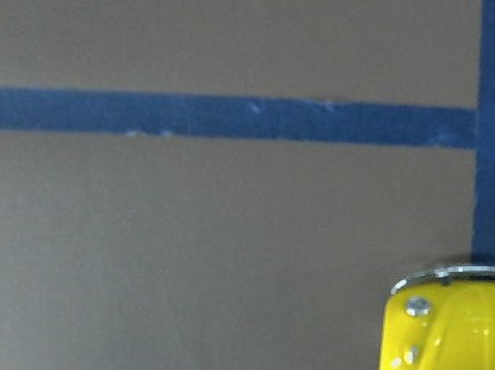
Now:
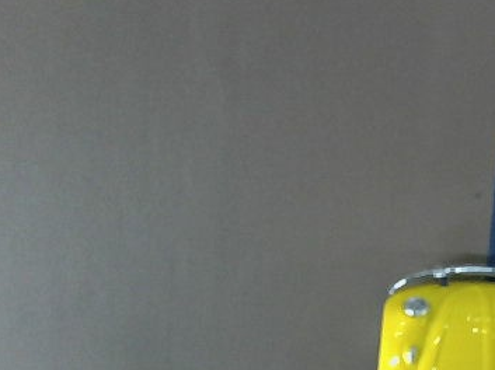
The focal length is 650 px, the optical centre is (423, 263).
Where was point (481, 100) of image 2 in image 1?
hidden
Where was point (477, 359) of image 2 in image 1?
moved
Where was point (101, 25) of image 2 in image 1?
[74, 310]
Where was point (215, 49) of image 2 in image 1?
[185, 325]
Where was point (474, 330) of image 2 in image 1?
moved
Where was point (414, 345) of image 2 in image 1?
moved
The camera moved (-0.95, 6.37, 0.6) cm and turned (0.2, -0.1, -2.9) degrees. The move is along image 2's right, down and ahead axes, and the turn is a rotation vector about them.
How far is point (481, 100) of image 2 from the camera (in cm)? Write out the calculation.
In image 1: hidden, so can't triangulate
Depth by eye ~ 15.9 cm
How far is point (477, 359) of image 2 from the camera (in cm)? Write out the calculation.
In image 1: it moved, so can't triangulate
Depth by eye ~ 14.2 cm
